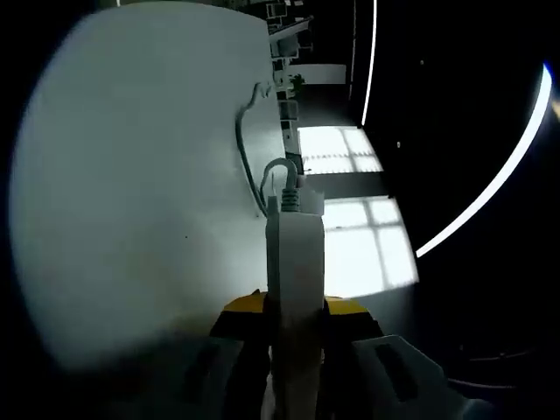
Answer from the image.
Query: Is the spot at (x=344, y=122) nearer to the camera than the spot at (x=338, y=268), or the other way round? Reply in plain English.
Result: The spot at (x=338, y=268), I think.
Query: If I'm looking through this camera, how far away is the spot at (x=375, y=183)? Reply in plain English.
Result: Looks like 3.41 metres.
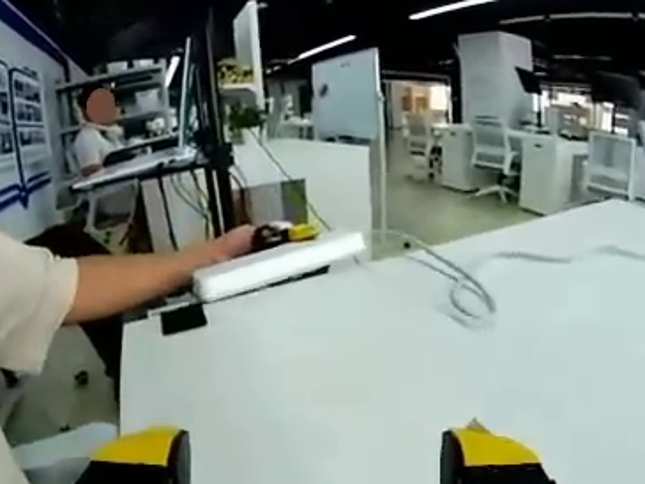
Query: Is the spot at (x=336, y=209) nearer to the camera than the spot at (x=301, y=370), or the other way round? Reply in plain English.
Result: The spot at (x=301, y=370), I think.
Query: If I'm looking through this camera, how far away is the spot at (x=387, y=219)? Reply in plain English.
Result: Looks like 3.30 metres.
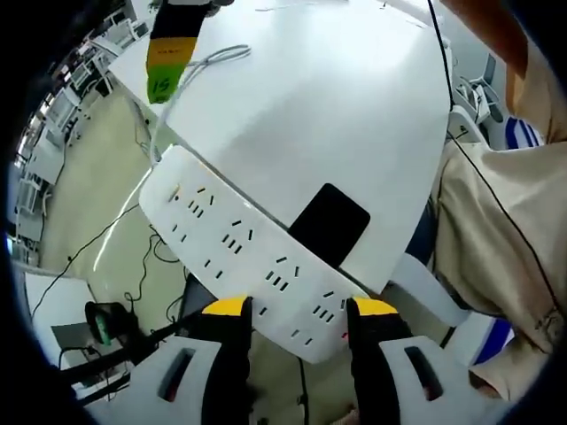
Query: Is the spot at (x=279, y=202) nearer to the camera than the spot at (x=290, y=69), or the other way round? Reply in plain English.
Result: The spot at (x=279, y=202), I think.
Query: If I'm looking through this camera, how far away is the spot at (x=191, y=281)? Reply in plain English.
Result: Looks like 0.74 metres.
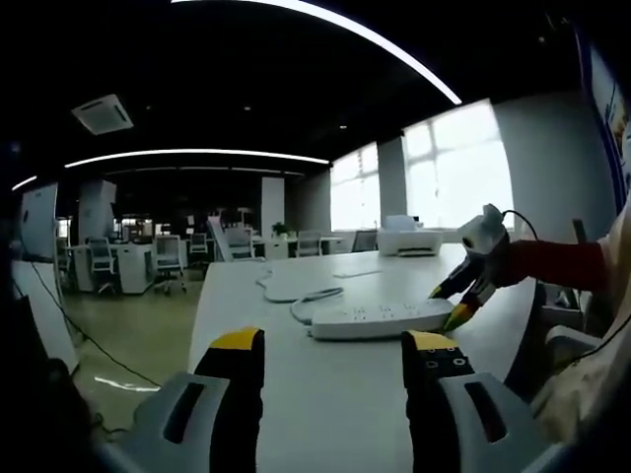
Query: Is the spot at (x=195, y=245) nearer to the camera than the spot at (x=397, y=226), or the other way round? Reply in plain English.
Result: The spot at (x=397, y=226), I think.
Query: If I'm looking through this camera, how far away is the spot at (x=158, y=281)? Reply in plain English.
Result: Looks like 2.83 metres.
